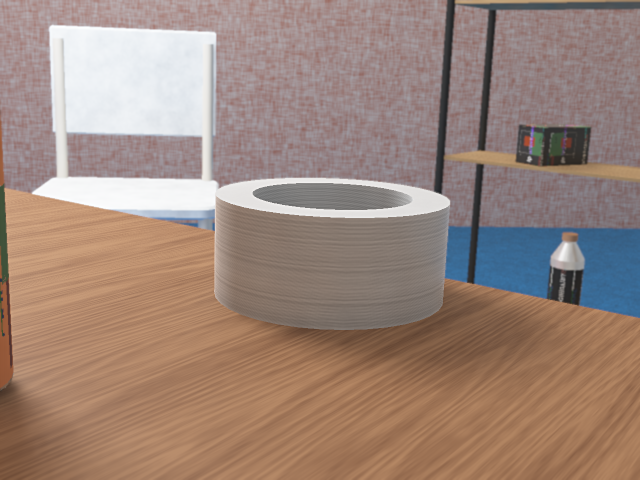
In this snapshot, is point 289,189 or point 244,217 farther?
point 289,189

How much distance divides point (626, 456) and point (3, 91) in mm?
3808

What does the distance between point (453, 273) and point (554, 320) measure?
9.179 feet

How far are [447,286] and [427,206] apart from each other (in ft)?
0.21

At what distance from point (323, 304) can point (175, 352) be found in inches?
2.59

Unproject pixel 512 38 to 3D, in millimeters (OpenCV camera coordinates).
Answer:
(925, -969, 3868)

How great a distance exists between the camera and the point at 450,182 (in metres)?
3.99

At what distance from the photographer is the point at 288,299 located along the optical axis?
338mm

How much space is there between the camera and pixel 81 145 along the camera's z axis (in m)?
3.74

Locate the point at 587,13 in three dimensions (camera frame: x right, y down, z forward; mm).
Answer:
(1291, -1093, 3884)

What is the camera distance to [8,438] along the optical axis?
233 millimetres

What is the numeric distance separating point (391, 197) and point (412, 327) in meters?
0.08

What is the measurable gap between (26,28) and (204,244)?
3488mm

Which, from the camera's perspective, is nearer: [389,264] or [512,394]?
[512,394]

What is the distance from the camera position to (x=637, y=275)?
3204 millimetres

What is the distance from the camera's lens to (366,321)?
0.34m

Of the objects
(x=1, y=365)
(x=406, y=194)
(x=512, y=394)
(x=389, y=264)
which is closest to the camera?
(x=1, y=365)

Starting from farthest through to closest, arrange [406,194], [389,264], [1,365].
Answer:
[406,194] → [389,264] → [1,365]

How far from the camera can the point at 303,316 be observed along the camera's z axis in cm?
33.8

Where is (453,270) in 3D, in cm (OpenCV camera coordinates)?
(52.6, 12.0, 317.3)

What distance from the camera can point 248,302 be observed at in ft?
1.14

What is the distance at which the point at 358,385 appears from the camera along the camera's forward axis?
0.921ft

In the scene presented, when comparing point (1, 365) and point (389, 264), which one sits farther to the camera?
point (389, 264)
